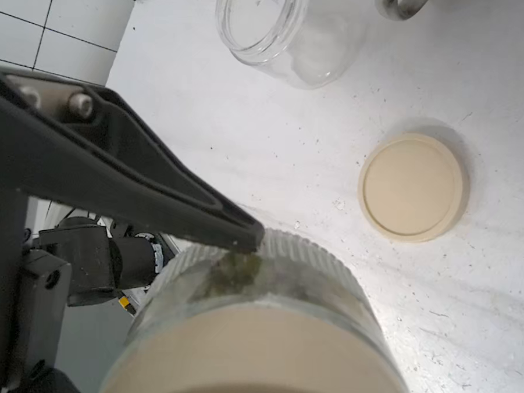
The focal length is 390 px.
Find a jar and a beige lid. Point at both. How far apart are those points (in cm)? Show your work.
Jar: at (287, 24), depth ~ 29.7 cm
Beige lid: at (412, 177), depth ~ 30.1 cm
Gap across the image ~ 14.5 cm
Depth gap = 30.1 - 29.7 = 0.4 cm
Total distance = sqrt(gap across the image**2 + depth gap**2) = sqrt(14.5**2 + 0.4**2) = 14.5 cm
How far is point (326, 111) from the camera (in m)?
0.370
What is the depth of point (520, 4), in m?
0.273
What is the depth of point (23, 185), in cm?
9.1
